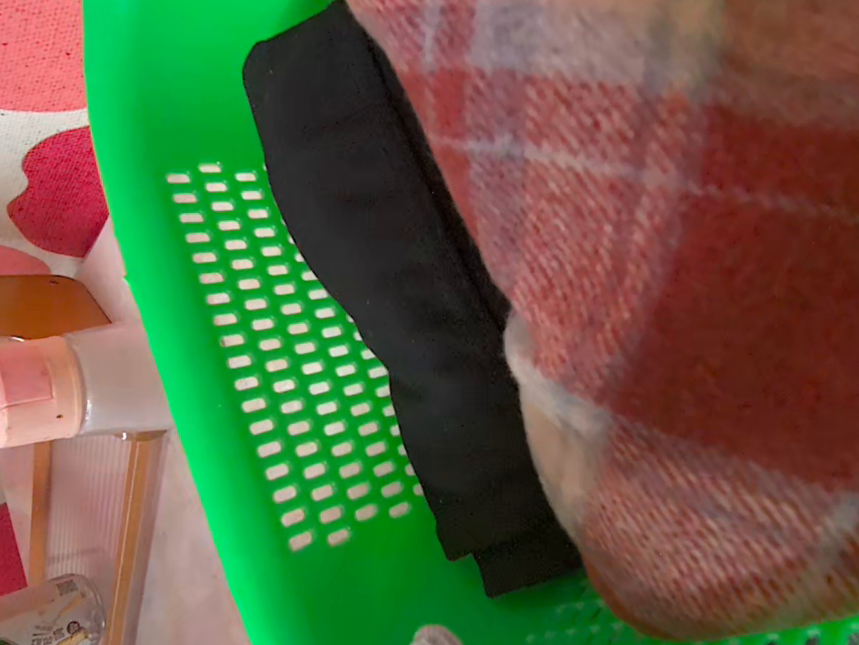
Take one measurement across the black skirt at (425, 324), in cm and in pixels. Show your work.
Real size ≈ 17.2 cm
Endpoints: (284, 32), (549, 580)
Apparent size = √((549 − 284)² + (580 − 32)²) = 609 px
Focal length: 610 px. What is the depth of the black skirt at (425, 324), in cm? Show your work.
Distance = focal length × real size ÷ apparent size = 610 × 17.2 ÷ 609 = 17.2 cm
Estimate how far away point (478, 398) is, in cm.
16.7
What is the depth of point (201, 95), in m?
0.21
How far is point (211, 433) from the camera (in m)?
0.19
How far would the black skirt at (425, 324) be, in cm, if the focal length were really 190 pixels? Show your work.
Distance = focal length × real size ÷ apparent size = 190 × 17.2 ÷ 609 = 5.4 cm
